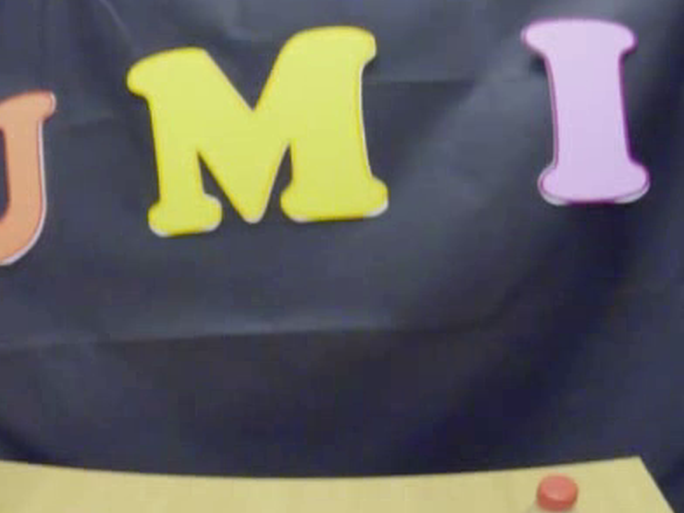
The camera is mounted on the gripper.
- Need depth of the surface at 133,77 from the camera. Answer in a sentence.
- From the lens, the surface at 133,77 is about 74.2cm away.
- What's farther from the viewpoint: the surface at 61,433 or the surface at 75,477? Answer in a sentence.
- Of the surface at 61,433 and the surface at 75,477, the more distant from the viewpoint is the surface at 61,433.
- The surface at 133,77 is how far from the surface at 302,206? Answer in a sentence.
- The distance separating the surface at 302,206 and the surface at 133,77 is roughly 33.9cm.
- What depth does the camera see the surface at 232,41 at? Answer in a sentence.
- The scene depth at the surface at 232,41 is 72.8cm.
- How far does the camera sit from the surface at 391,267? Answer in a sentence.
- The estimated depth of the surface at 391,267 from the camera is 77.6cm.
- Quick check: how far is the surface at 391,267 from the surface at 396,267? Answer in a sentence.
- A string stretched from the surface at 391,267 to the surface at 396,267 would measure 0.7cm.
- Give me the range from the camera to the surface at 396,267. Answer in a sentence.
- From where the picture was taken, the surface at 396,267 is about 77.5cm away.
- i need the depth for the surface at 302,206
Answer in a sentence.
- Seen from the camera, the surface at 302,206 lies at a depth of 77.1cm.
